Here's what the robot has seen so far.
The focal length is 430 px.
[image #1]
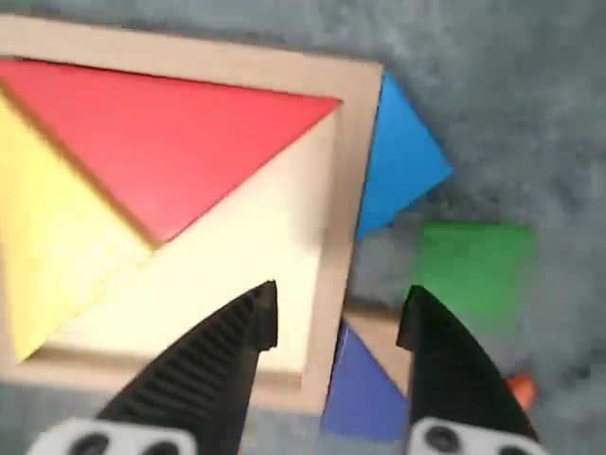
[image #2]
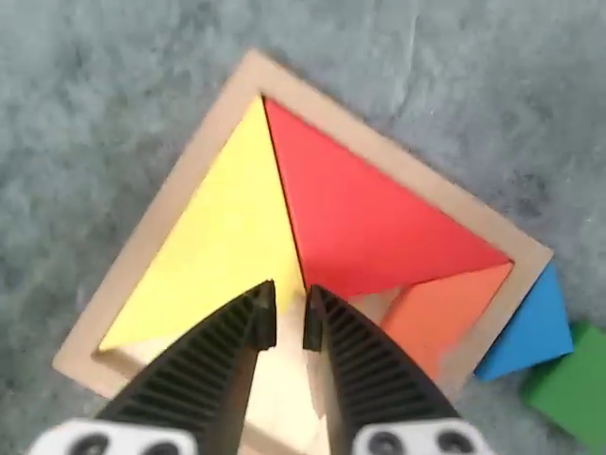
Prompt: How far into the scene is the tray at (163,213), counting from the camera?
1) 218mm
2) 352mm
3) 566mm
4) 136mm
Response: 4

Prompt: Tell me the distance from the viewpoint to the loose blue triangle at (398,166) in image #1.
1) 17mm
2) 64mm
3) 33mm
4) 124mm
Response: 4

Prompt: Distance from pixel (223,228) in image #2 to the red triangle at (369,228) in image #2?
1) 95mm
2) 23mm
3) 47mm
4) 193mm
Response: 3

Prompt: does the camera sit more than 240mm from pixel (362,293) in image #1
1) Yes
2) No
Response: 2

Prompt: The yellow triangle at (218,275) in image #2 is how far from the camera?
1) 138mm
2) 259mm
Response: 1

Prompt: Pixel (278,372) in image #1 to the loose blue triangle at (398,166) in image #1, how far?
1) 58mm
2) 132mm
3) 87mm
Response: 3

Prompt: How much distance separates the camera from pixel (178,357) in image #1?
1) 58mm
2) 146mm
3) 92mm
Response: 3

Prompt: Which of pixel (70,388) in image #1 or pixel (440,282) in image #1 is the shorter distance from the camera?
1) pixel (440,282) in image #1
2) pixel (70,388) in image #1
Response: 1

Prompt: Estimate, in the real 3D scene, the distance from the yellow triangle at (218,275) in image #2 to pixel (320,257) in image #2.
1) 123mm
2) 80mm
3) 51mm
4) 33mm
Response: 4

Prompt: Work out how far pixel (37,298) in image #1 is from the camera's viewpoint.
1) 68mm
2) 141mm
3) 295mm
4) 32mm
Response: 2

